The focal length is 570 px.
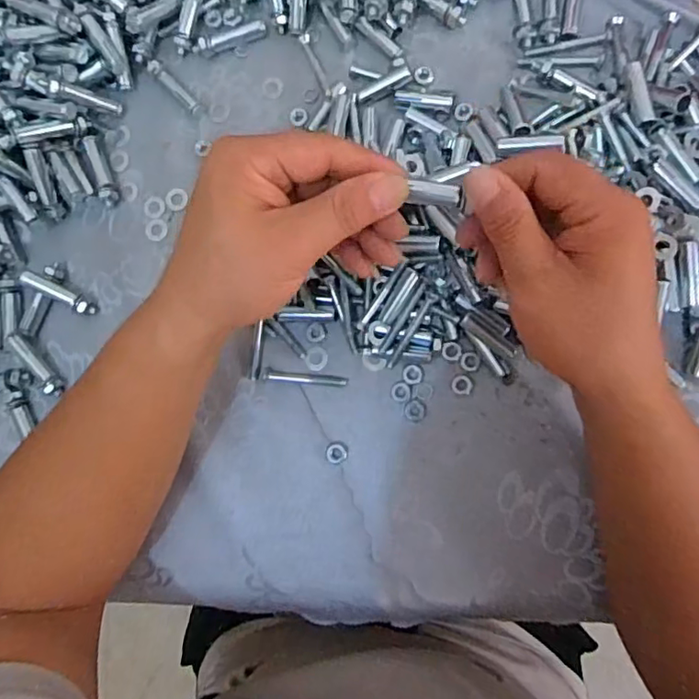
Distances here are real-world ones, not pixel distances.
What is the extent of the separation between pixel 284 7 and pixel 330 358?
0.251 m

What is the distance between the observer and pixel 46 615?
321mm

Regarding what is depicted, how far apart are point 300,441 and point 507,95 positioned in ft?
0.872

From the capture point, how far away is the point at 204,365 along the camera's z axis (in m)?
0.308

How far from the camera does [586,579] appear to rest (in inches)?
14.05

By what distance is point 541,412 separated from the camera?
365 mm

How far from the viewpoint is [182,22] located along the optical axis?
1.350 ft

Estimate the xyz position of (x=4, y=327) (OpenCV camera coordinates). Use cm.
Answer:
(-24.5, -1.6, 40.7)

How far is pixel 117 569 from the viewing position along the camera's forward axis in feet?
1.149

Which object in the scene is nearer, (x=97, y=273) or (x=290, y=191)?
(x=290, y=191)

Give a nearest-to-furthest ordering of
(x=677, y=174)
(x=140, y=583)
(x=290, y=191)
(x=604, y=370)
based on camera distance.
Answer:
(x=604, y=370), (x=290, y=191), (x=677, y=174), (x=140, y=583)

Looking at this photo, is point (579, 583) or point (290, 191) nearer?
point (290, 191)

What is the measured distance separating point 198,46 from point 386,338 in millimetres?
252

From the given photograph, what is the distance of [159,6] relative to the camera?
0.411 meters

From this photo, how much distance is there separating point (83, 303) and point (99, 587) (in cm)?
18.7

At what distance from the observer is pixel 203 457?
1.282 ft

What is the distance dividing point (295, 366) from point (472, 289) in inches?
5.04

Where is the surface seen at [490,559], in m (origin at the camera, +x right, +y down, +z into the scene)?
(0.090, 0.135, 0.367)

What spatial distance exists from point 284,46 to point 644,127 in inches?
9.83

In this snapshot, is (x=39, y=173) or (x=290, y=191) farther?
(x=39, y=173)

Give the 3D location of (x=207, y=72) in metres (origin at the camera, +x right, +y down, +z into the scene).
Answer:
(-0.105, -0.204, 0.421)

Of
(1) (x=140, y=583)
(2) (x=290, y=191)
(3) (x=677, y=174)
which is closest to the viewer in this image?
(2) (x=290, y=191)

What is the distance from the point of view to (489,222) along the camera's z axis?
0.269 meters
